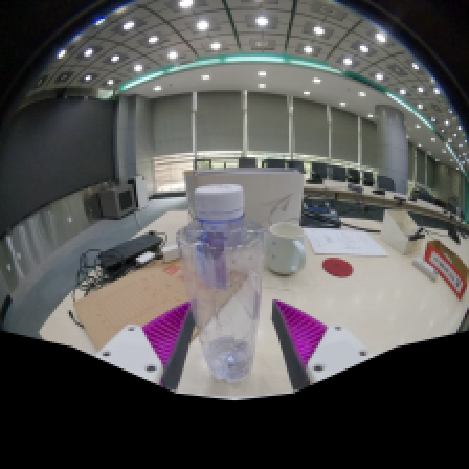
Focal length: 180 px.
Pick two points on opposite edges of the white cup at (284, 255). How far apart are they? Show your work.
Physical size ≈ 12.7 cm
Opposite edges: (284, 222), (284, 275)
Size in pixels = 275 - 222 = 53 px
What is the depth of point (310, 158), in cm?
489.6
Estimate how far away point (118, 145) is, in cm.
315.3
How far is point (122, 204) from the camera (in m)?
3.212
